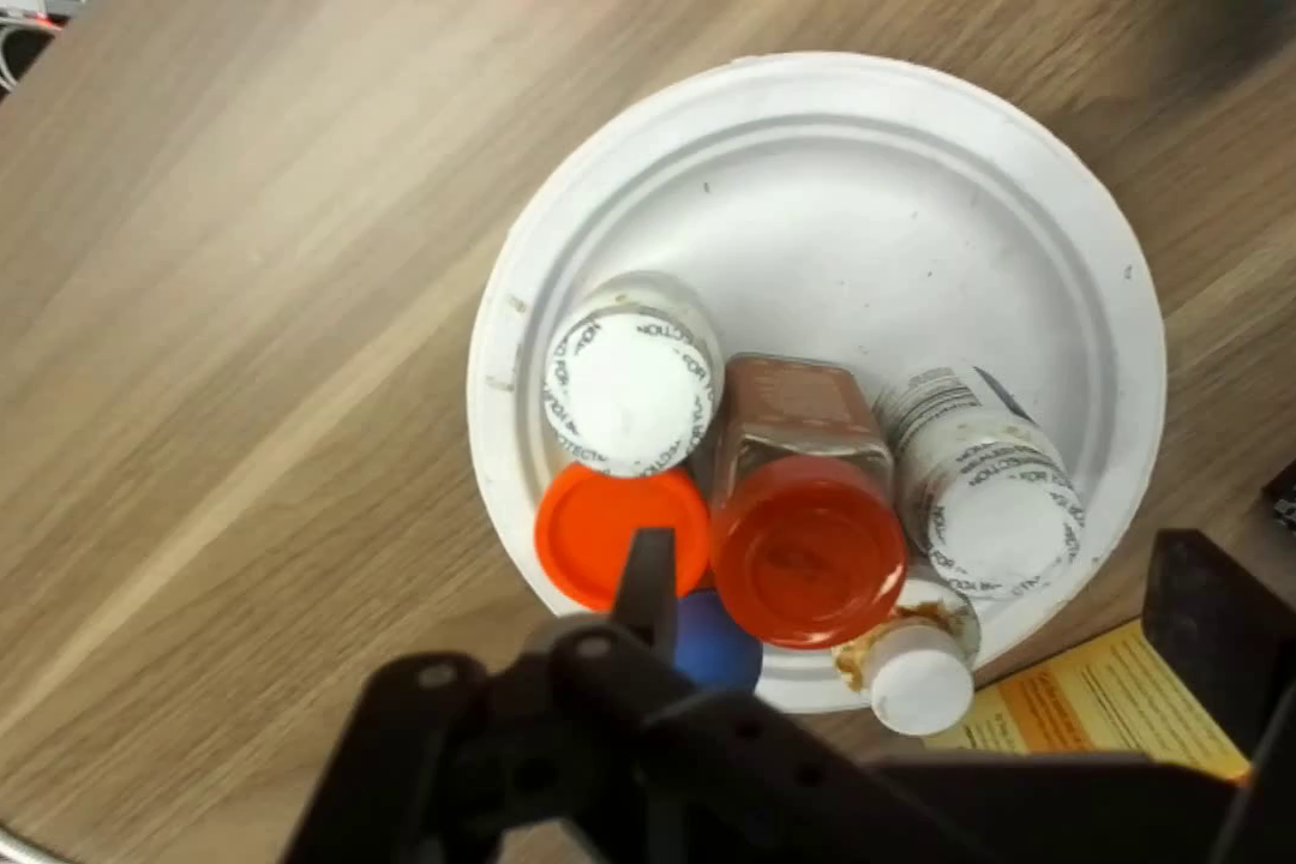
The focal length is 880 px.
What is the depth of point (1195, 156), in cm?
27.0
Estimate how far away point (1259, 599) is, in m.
0.129
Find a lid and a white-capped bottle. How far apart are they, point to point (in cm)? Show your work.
Lid: at (807, 526), depth ~ 19.9 cm
White-capped bottle: at (635, 355), depth ~ 19.1 cm
Gap across the image ~ 5.3 cm
Depth gap = 19.9 - 19.1 = 0.8 cm
Total distance = sqrt(gap across the image**2 + depth gap**2) = sqrt(5.3**2 + 0.8**2) = 5.4 cm
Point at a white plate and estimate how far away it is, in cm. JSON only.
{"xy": [892, 235], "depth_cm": 27.5}
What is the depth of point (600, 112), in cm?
26.1
